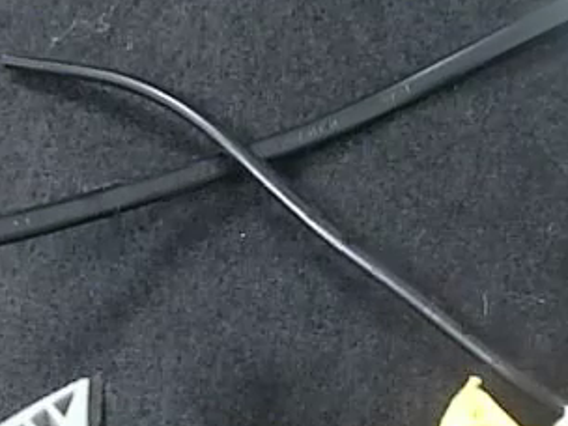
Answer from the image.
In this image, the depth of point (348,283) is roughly 0.163 metres.
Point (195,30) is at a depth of 0.180 metres.
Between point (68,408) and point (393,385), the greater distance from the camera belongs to point (393,385).
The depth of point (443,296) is 0.163 metres.
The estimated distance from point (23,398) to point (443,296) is 0.081 metres.
